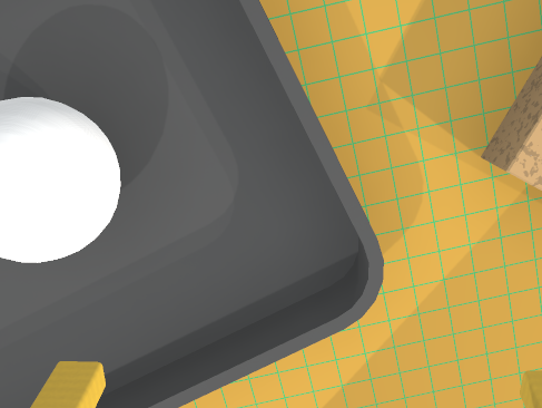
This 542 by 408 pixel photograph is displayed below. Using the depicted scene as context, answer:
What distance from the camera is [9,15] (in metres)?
0.26

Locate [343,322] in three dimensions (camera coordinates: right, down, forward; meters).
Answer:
(0.032, 0.052, 0.252)

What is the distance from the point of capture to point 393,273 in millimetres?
287

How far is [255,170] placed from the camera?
27.3 centimetres

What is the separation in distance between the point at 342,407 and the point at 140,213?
148mm

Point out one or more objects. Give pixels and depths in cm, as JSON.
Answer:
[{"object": "tray", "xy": [194, 154], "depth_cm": 27.2}, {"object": "ball", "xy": [29, 180], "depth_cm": 21.1}]

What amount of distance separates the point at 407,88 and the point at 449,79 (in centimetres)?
1.9

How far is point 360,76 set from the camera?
0.26 meters

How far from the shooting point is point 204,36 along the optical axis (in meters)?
0.26

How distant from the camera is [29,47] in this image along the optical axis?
0.858ft

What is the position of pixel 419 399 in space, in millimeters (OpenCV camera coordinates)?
(80, 105, 305)

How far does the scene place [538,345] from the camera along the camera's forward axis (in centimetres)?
29.6

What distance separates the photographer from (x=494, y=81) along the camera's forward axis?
0.860 feet
